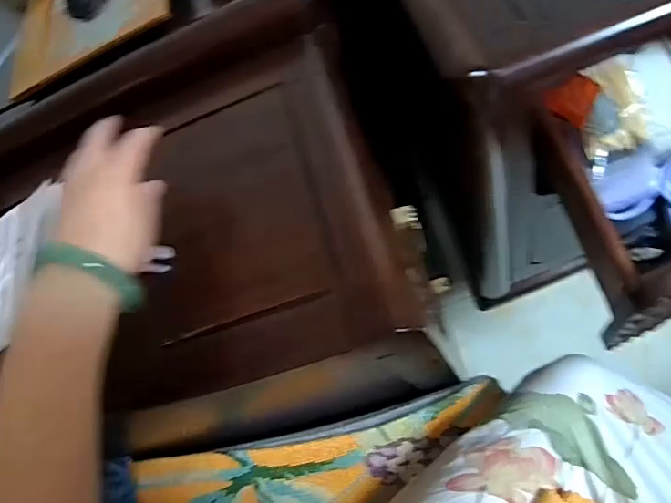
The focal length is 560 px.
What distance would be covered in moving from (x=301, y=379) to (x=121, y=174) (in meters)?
0.344

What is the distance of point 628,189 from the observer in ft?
1.431

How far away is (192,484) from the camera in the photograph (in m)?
0.597

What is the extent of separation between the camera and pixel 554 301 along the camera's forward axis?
2.999ft

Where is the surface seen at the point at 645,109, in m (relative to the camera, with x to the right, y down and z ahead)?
(0.281, -0.116, 0.437)

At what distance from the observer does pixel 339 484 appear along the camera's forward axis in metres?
0.557

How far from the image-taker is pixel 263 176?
439 mm

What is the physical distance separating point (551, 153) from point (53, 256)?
0.407m

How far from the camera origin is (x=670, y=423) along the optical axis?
1.409 ft

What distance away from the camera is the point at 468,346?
983 mm

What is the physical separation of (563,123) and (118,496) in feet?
2.048

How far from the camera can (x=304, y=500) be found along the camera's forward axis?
0.560 meters

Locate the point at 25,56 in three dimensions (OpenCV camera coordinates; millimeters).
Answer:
(-391, -234, 596)

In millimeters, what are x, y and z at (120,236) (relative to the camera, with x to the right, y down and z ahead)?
(-135, -7, 335)

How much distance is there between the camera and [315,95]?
44.9 centimetres
